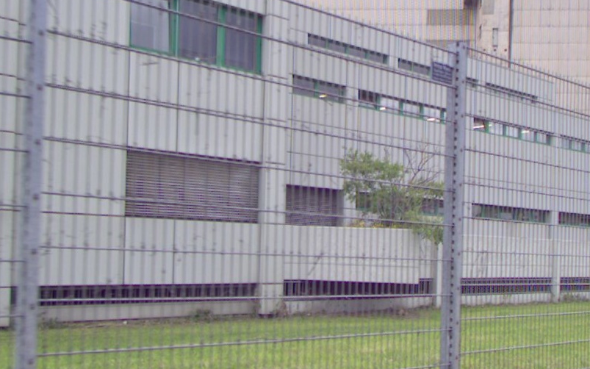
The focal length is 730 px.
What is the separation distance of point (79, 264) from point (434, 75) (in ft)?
46.6

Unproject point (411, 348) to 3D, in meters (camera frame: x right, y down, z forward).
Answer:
(1.29, 1.75, 7.96)

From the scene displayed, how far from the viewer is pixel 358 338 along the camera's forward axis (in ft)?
30.9

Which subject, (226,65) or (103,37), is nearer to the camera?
(103,37)

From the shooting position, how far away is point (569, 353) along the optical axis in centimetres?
784

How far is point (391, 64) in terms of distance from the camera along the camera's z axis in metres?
4.02

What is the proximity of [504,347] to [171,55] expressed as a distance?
6.33 m

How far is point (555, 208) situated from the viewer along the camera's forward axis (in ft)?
126

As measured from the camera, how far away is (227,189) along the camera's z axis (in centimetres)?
1990

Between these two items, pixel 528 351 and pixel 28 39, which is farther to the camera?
pixel 528 351

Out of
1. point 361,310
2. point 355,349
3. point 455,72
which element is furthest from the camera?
point 361,310

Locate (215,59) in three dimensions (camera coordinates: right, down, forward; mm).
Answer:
(-353, -529, 3298)

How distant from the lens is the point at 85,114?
17.4m

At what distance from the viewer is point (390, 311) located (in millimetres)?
23225

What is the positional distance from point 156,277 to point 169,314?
3.46ft

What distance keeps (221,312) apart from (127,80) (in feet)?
20.7

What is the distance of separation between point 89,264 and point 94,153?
2.54 metres

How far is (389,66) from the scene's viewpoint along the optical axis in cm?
408

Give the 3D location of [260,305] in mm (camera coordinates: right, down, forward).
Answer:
(-961, 3244, 20096)

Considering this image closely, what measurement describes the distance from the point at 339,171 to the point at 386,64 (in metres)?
0.71

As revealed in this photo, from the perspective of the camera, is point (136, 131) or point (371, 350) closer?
point (371, 350)

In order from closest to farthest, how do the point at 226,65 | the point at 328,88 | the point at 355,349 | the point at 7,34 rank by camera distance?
the point at 7,34 → the point at 226,65 → the point at 328,88 → the point at 355,349

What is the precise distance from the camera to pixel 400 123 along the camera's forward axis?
31018 mm
